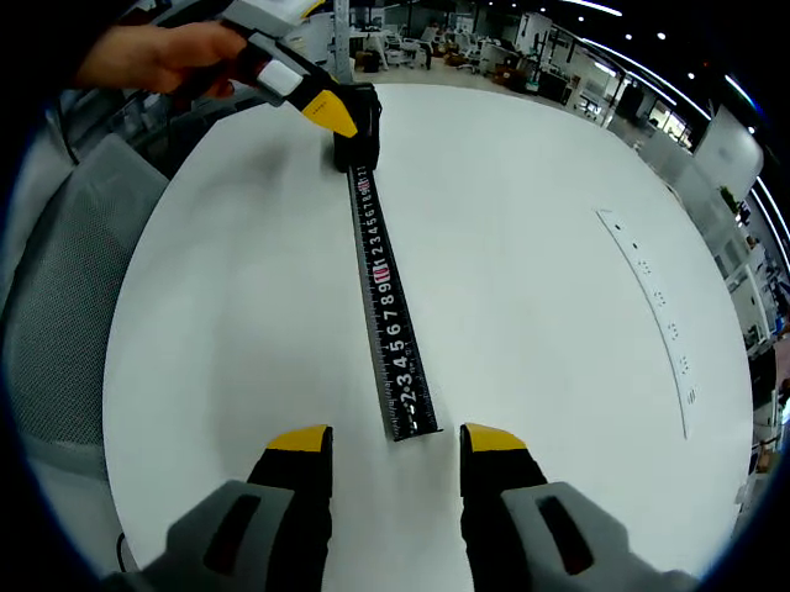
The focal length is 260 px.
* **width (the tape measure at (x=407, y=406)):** 0.024 m.
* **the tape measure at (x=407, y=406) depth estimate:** 0.127 m.
